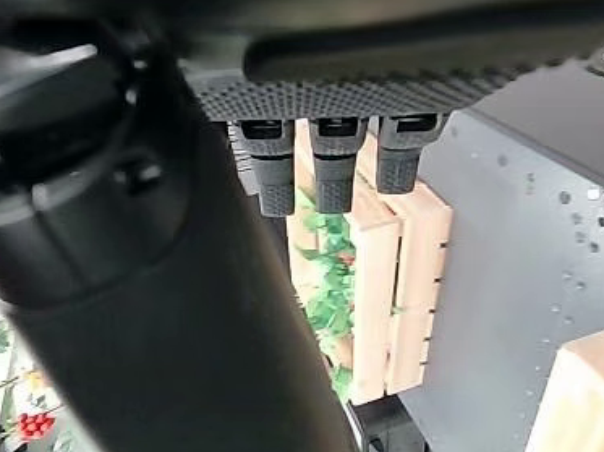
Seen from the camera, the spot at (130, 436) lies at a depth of 6 cm.
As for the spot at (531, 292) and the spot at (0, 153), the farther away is the spot at (531, 292).
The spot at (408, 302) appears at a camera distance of 70 cm.
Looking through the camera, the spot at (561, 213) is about 47 cm away.
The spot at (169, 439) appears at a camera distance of 6 cm.
